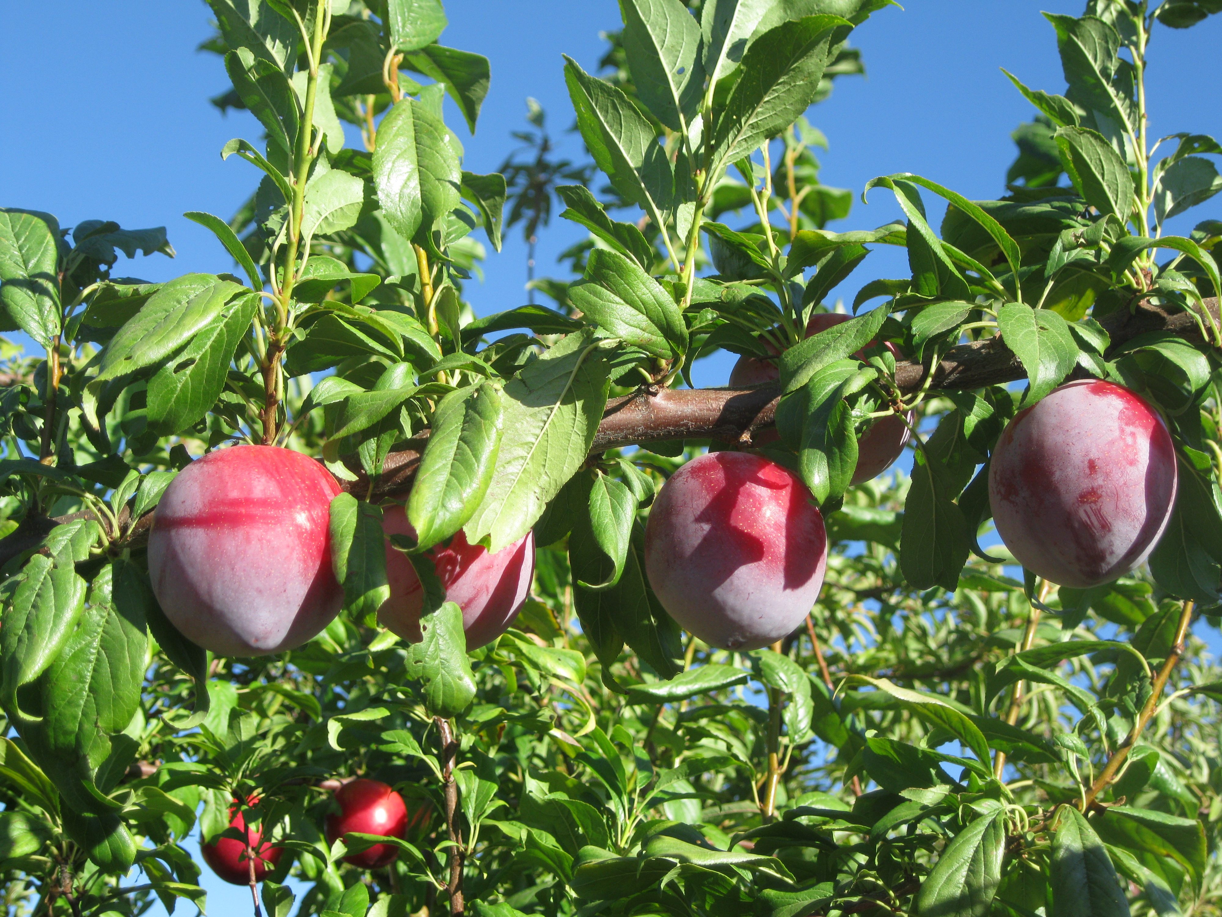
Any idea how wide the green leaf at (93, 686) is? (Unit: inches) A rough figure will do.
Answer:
1
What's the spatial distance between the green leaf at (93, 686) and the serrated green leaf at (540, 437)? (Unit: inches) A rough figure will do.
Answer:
6
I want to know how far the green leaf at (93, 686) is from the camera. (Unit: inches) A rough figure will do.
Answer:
16
